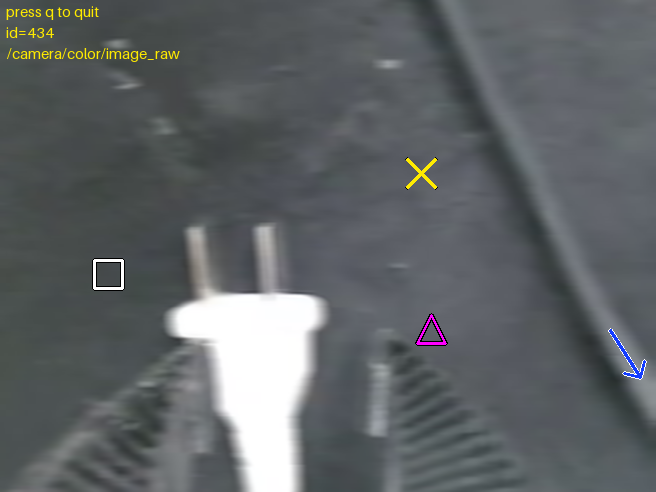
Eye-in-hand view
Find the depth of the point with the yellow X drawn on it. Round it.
About 5 inches.

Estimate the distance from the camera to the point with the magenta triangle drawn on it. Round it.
About 5 inches.

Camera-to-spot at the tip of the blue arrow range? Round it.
About 5 inches.

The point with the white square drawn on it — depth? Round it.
About 5 inches.

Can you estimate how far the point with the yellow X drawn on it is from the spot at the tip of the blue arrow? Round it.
About 2 inches.

